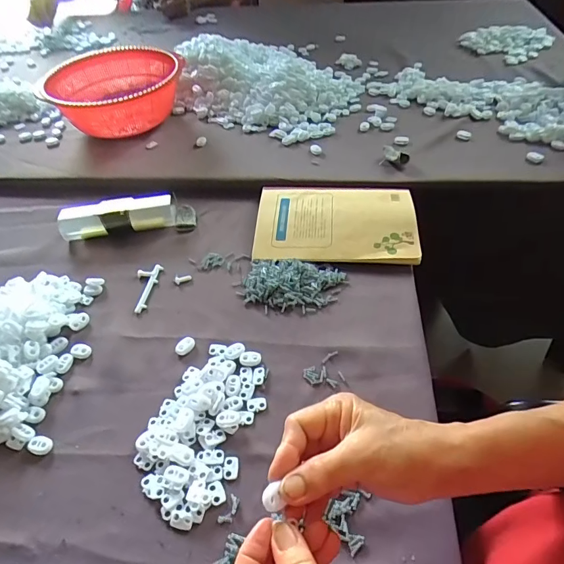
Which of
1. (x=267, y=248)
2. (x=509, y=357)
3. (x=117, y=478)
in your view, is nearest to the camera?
(x=117, y=478)

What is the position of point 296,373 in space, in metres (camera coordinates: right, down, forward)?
(0.015, 0.094, 0.430)

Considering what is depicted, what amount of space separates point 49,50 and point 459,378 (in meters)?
1.390

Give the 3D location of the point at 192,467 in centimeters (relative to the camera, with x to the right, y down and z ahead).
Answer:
(-7.8, 16.2, 36.8)

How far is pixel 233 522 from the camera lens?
1.117 feet

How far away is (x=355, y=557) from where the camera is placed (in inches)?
12.58

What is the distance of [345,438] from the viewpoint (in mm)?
274

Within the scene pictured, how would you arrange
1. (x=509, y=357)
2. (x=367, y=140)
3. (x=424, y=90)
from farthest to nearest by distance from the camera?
(x=509, y=357) → (x=424, y=90) → (x=367, y=140)

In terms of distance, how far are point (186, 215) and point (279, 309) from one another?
226mm

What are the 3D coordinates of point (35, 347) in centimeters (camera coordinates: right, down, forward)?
(-26.8, 7.1, 45.7)

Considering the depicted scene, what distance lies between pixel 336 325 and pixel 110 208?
1.174 ft

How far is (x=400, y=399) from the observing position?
1.301 feet

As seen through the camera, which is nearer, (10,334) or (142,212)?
(10,334)

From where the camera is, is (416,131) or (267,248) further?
(416,131)

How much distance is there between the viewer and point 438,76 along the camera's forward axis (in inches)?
32.08

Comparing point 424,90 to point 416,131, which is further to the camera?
point 424,90

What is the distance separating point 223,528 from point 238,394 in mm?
116

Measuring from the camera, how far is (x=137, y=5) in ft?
5.113

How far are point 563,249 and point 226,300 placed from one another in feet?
1.665

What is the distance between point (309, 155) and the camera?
2.233 feet

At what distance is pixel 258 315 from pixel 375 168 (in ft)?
1.068

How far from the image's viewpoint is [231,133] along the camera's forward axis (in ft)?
2.463

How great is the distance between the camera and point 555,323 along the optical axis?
754mm
